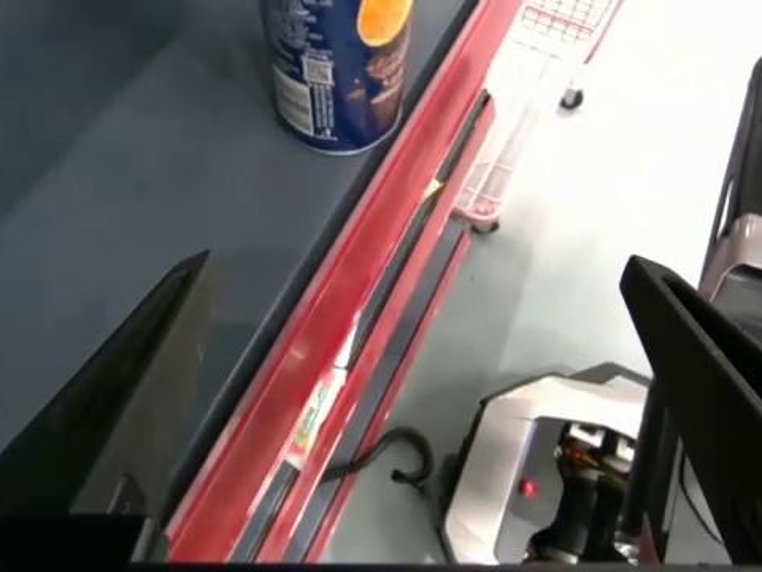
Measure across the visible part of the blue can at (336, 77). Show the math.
True size ≈ 6.1 cm
Endpoints: (273, 77), (404, 77)
Size in pixels = 404 - 273 = 131 px
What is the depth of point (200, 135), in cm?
27.8
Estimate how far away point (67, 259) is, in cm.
24.8
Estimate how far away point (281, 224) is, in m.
0.26
